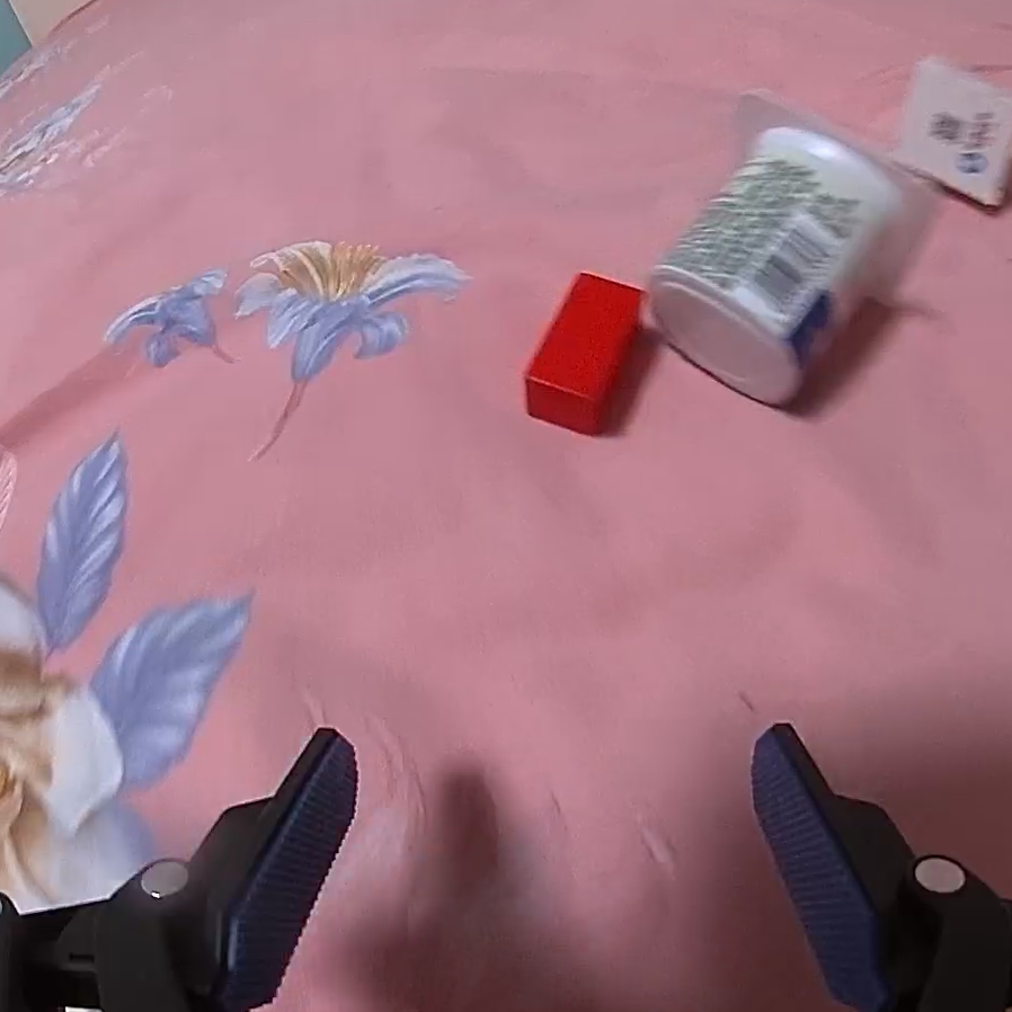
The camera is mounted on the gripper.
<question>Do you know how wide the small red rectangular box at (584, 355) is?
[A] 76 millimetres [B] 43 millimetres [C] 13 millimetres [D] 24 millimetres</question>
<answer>[D]</answer>
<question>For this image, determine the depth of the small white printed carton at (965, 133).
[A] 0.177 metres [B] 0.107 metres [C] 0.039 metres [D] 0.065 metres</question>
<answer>[A]</answer>
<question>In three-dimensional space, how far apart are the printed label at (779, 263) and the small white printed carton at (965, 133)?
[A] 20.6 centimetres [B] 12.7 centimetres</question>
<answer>[B]</answer>
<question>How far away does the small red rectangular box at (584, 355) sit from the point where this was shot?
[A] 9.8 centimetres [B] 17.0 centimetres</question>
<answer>[B]</answer>
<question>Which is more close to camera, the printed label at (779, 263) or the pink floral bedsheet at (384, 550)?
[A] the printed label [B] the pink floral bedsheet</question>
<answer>[A]</answer>
